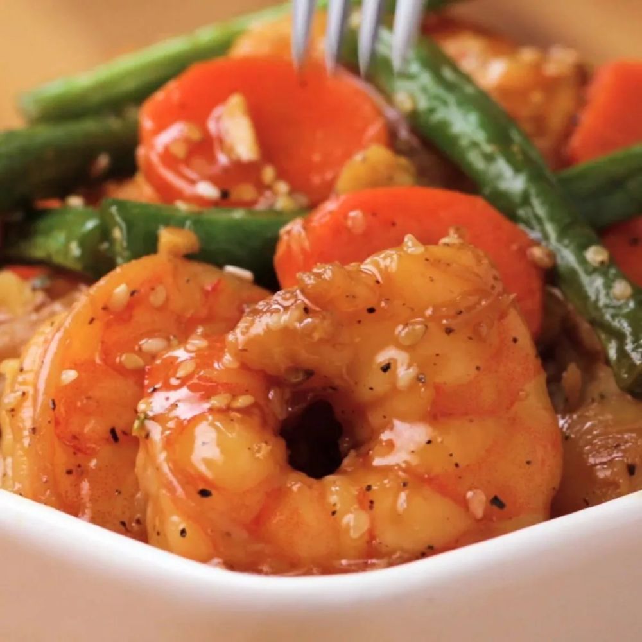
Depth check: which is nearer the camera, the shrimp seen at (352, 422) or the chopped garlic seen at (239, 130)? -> the shrimp
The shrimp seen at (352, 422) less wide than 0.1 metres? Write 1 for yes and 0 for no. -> 1
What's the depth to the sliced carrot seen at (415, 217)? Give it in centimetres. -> ~16.4 centimetres
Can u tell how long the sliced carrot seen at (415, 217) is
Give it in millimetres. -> ~31 millimetres
